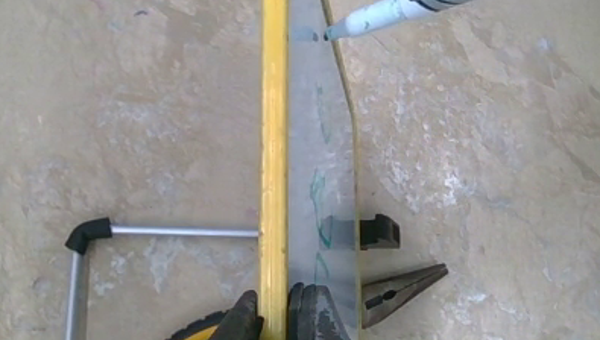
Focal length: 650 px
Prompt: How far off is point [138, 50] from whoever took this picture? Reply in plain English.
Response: The z-distance from the camera to point [138, 50] is 14.8 in.

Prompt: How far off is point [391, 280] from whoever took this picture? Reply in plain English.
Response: The z-distance from the camera to point [391, 280] is 13.6 in.

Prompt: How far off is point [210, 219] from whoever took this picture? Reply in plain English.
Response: The z-distance from the camera to point [210, 219] is 13.9 in.

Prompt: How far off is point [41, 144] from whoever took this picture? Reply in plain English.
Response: The z-distance from the camera to point [41, 144] is 14.0 in.

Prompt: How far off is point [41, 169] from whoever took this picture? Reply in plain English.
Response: The z-distance from the camera to point [41, 169] is 13.8 in.

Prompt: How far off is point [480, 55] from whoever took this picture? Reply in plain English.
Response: The z-distance from the camera to point [480, 55] is 15.5 in.

